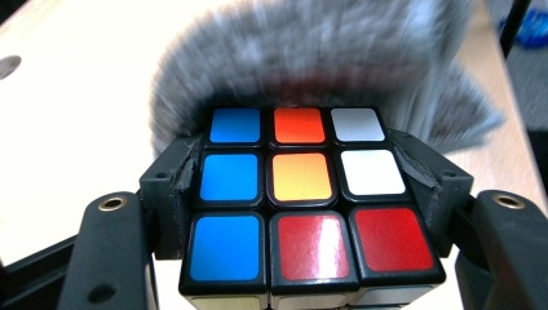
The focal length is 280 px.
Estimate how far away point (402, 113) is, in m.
0.099
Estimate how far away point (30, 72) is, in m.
0.318
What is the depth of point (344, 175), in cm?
7.5
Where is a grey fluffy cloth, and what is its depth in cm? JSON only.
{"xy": [310, 58], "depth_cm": 9.8}
